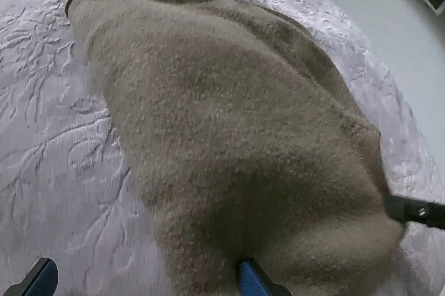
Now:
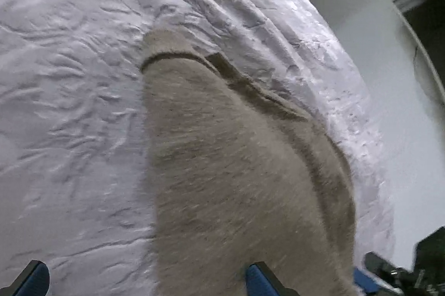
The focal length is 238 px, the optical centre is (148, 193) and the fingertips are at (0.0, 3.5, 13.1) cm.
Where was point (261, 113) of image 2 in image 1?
[177, 4]
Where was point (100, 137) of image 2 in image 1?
[50, 64]
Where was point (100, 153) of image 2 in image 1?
[52, 73]
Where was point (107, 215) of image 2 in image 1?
[68, 107]
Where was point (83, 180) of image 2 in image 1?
[42, 92]
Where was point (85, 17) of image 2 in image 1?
[24, 8]
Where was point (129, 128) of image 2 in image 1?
[71, 52]
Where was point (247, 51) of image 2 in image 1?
out of view
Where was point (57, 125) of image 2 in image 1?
[18, 69]
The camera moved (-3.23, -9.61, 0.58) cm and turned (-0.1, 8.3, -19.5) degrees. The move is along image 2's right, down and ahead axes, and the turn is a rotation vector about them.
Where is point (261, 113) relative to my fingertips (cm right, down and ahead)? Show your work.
Same point in image 1: (177, 4)
Lens distortion: too large to triangulate
Depth ≈ 17.3 cm
Right of the camera ≈ 9.3 cm
Down from the camera ≈ -6.6 cm
Offset = (right, down, depth) − fingertips = (9.3, -6.6, 17.3) − (0.0, 3.5, 13.1) = (9.3, -10.1, 4.2) cm
Between the fingers? no
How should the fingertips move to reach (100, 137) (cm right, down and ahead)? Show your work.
Same point in image 1: (50, 64)
Lens distortion: too large to triangulate
Depth ≈ 14.6 cm
Right of the camera = (x − centre x) × depth / focal length = (100 − 148) × 14.6 / 238 = -2.9 cm
Down from the camera = (y − centre y) × depth / focal length = (137 − 193) × 14.6 / 238 = -3.4 cm
Offset = (right, down, depth) − fingertips = (-2.9, -3.4, 14.6) − (0.0, 3.5, 13.1) = (-2.9, -6.9, 1.5) cm
Between the fingers? no
